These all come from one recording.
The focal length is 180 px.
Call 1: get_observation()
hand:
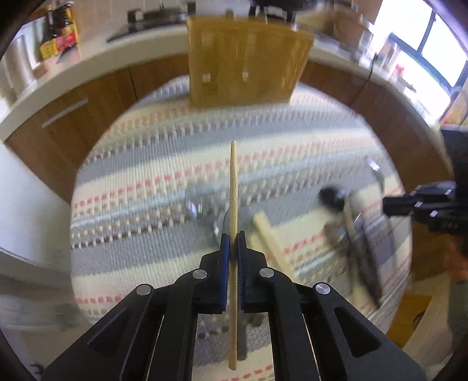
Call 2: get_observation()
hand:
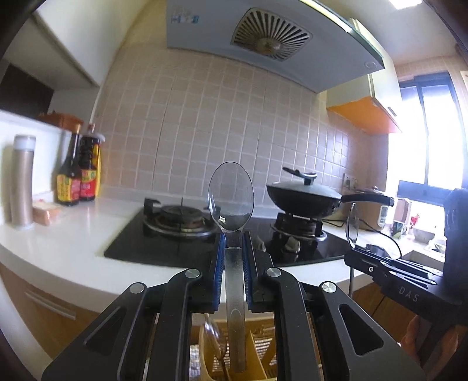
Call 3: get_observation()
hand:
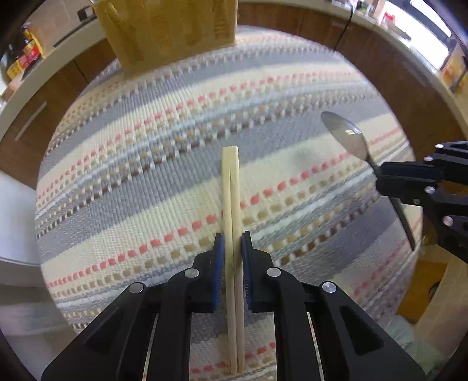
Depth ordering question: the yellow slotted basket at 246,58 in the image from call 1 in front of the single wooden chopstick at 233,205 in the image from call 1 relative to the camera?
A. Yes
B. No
B.
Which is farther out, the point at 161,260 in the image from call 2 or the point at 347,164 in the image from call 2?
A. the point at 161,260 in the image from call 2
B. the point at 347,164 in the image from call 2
B.
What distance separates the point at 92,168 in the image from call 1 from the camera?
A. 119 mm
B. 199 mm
B.
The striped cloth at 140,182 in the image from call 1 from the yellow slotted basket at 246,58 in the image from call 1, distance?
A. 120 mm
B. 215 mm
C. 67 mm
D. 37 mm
B.
